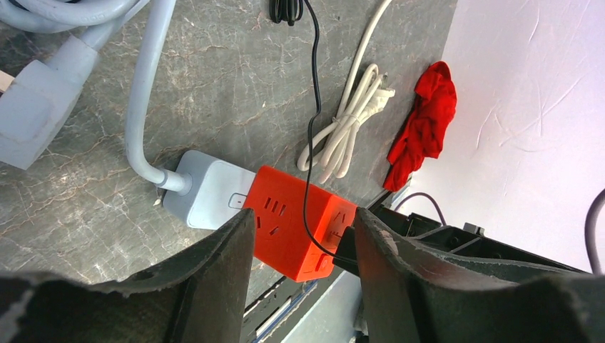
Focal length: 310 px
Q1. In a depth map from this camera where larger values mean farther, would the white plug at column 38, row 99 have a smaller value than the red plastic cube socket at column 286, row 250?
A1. yes

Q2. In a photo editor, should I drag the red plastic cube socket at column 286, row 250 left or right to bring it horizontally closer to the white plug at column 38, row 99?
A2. left

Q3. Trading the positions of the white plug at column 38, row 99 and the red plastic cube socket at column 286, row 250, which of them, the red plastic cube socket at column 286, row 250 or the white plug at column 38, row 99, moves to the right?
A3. the white plug

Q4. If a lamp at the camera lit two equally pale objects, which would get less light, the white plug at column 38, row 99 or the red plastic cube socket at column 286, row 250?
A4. the red plastic cube socket

